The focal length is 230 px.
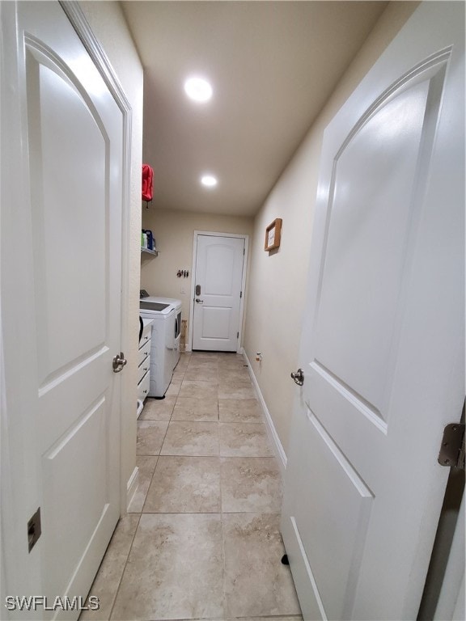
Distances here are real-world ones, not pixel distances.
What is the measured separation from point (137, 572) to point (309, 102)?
2.52m

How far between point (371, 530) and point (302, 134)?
80.8 inches

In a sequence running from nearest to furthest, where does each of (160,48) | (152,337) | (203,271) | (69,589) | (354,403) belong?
(354,403) < (69,589) < (160,48) < (152,337) < (203,271)

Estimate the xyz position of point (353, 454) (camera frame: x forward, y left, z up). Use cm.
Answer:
(65, -34, -41)

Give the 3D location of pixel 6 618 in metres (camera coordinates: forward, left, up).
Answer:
(0.42, 0.42, -0.57)

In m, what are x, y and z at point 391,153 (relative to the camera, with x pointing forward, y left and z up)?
(0.59, -0.41, 0.40)

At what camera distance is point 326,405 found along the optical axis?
2.63 feet

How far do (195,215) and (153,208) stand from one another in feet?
2.19

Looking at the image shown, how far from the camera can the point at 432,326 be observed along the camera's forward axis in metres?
0.44

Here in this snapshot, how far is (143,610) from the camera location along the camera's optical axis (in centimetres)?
89

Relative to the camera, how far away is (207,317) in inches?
159

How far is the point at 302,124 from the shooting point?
148cm

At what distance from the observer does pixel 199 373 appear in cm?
321

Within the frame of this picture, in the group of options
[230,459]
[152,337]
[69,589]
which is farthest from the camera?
[152,337]

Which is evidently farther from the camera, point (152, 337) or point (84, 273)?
point (152, 337)

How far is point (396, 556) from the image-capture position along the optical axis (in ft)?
1.62

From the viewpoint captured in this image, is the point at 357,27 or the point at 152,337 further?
the point at 152,337

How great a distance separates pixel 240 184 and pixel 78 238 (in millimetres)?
2232

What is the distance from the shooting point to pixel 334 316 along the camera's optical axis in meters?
0.80

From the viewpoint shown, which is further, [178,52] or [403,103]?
[178,52]

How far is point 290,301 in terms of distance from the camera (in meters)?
1.70

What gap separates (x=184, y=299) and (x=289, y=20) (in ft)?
11.1

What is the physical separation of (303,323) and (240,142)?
1533 mm
